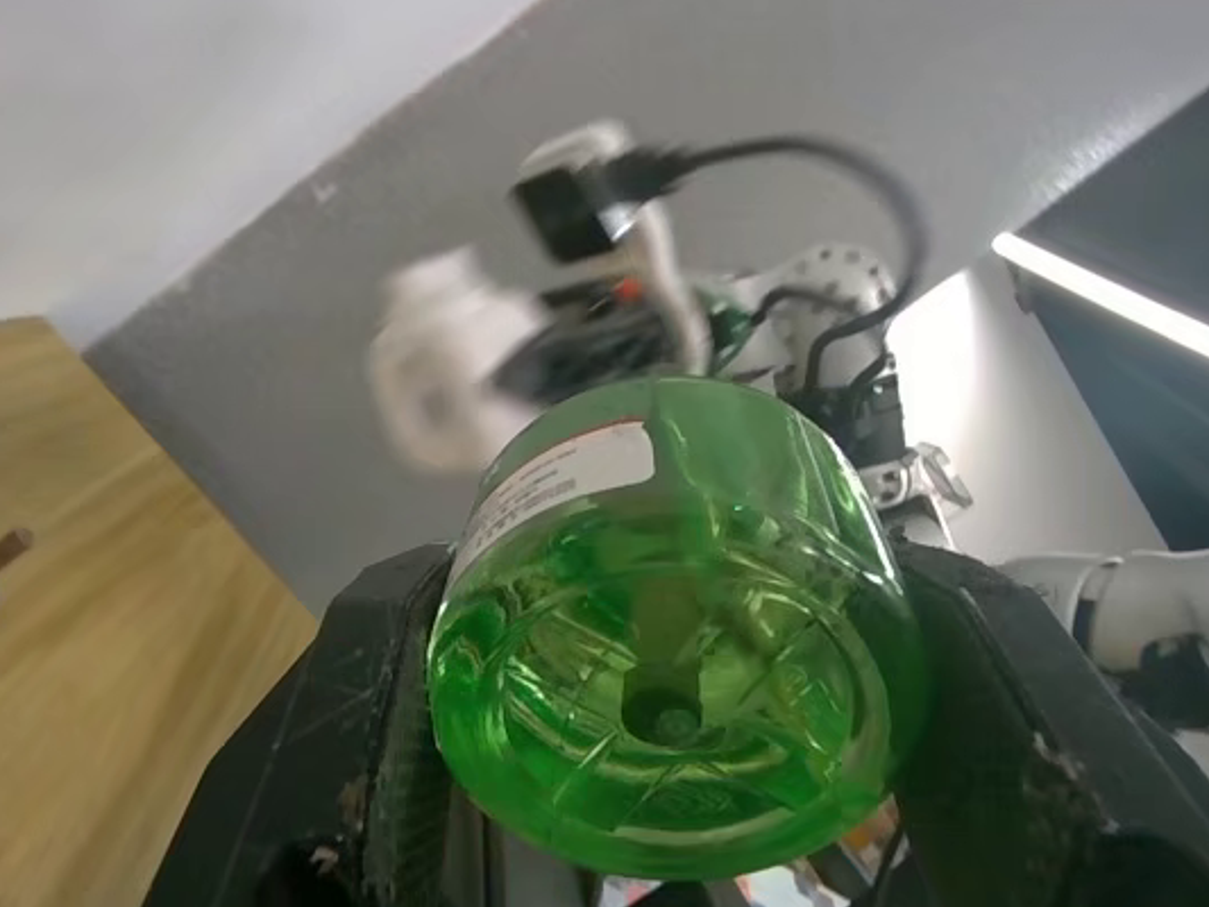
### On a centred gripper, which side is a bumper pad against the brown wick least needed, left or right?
right

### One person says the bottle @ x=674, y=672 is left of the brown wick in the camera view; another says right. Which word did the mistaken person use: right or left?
left

